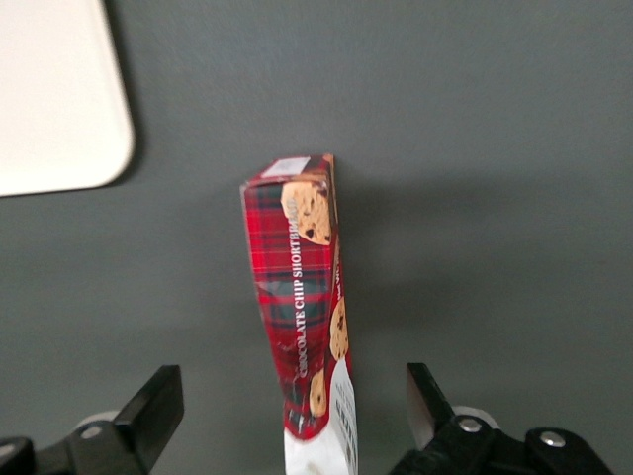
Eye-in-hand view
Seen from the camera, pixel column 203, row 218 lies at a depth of 28.0 centimetres.
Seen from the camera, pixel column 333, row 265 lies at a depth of 17.3 centimetres.
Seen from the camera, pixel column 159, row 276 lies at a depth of 29.4 centimetres.
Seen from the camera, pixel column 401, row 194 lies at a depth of 27.5 centimetres.
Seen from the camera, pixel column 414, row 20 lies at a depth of 24.1 centimetres.
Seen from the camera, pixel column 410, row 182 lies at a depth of 27.3 centimetres.
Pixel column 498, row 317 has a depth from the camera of 30.6 centimetres.
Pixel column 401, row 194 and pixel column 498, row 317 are 13.1 centimetres apart.
